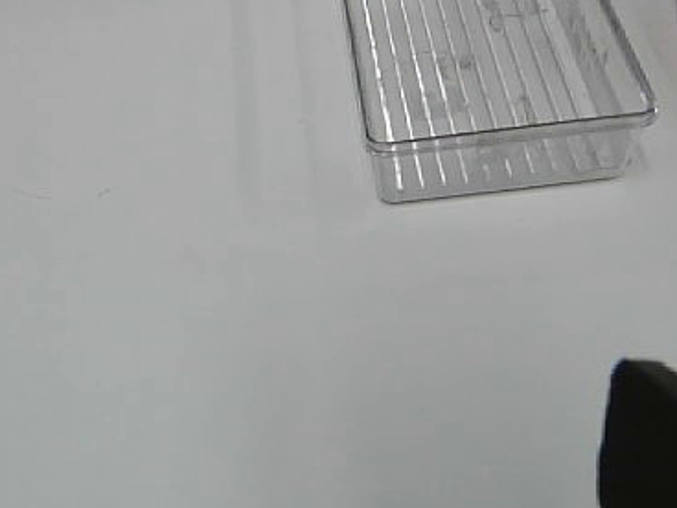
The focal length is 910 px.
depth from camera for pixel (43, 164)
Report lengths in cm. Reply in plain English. It's 47.9 cm away.
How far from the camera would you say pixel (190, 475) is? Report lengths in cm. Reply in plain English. About 37.4 cm from the camera.
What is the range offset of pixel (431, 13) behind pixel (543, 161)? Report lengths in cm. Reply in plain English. Looks like 9.3 cm.
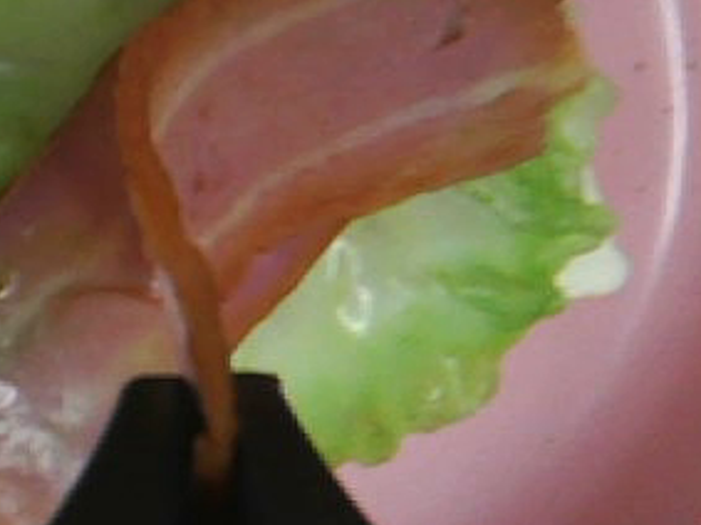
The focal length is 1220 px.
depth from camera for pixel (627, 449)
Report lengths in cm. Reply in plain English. It's 23.4 cm away.
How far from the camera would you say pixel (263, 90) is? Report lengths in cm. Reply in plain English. About 16.4 cm from the camera.
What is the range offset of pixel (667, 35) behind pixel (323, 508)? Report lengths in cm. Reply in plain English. Looks like 12.6 cm.
